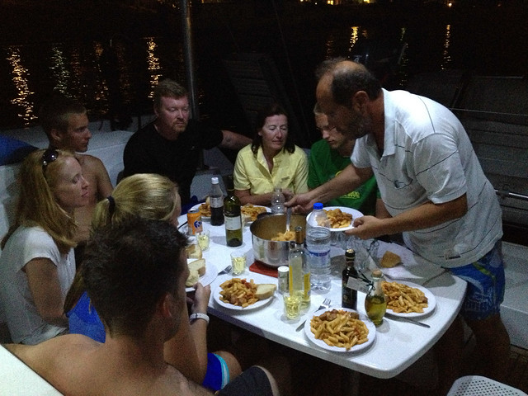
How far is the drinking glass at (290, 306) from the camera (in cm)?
156.6
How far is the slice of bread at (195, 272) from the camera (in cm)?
183.4
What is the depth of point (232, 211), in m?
2.139
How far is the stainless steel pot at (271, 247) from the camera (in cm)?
193.8
